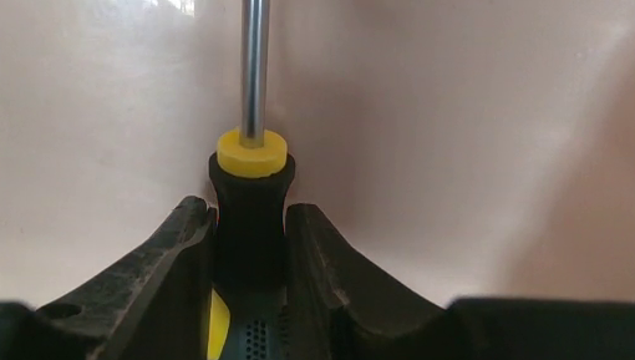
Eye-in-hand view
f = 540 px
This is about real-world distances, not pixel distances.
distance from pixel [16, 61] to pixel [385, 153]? around 9.9 cm
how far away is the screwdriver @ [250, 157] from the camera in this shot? around 12.8 cm
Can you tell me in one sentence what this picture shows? A robot gripper's dark jaws are closed around the black and yellow handle of a screwdriver, above a pale, slightly shiny surface.
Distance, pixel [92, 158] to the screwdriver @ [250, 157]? around 5.0 cm
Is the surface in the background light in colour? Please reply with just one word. Yes
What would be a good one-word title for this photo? Grip
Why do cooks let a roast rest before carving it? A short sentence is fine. Resting helps the meat hold on to its juices when it is cut.
